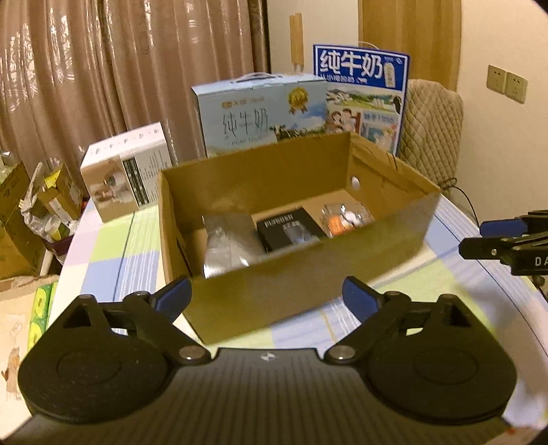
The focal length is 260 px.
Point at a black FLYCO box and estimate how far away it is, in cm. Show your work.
Location: (280, 230)
Opposite edges: (259, 237), (314, 221)
Size in the image = √((314 − 259)² + (237 − 221)²) = 57 px
True size ≈ 8.4 cm
Depth = focal length × true size ÷ size in the image = 260 × 8.4 ÷ 57 = 38.3 cm
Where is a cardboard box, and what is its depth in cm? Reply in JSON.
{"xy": [314, 172], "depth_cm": 44.9}
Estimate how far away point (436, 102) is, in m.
0.650
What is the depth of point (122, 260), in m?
0.380
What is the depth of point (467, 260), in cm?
33.3
